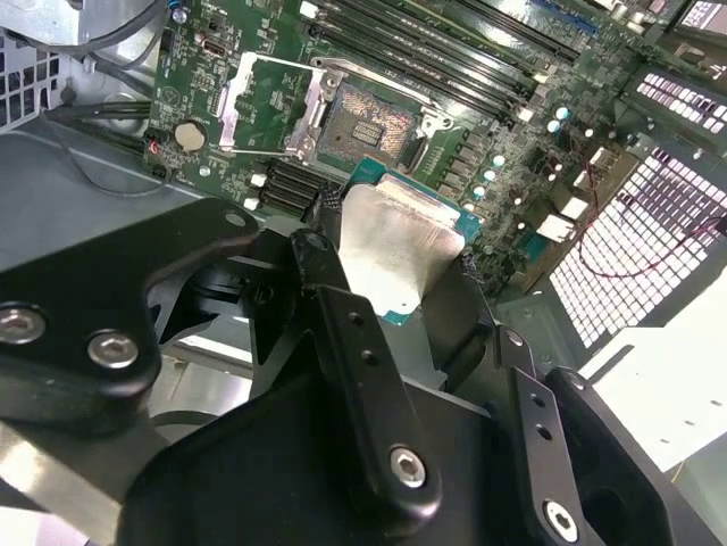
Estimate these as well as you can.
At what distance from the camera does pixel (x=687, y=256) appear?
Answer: around 23 cm
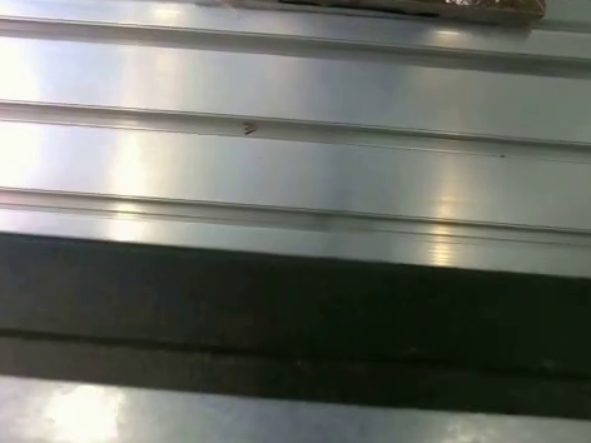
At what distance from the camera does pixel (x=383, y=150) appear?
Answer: around 23 cm
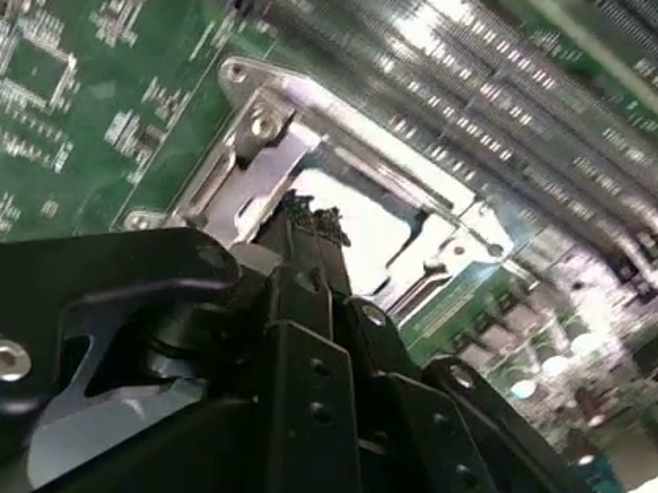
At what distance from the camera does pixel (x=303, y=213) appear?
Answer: around 15 cm
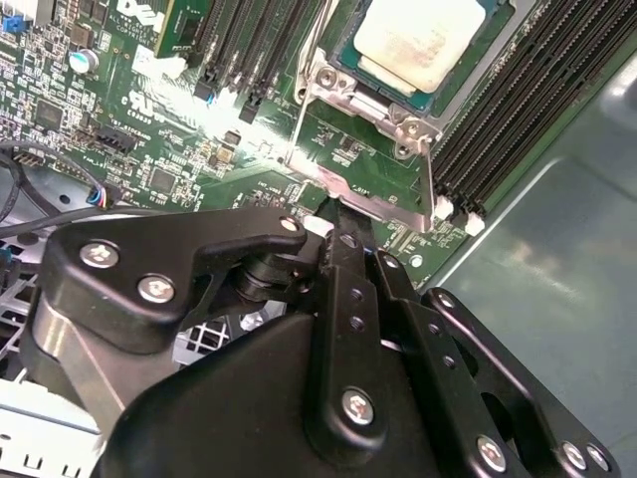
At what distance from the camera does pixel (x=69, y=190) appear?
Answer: around 22 cm
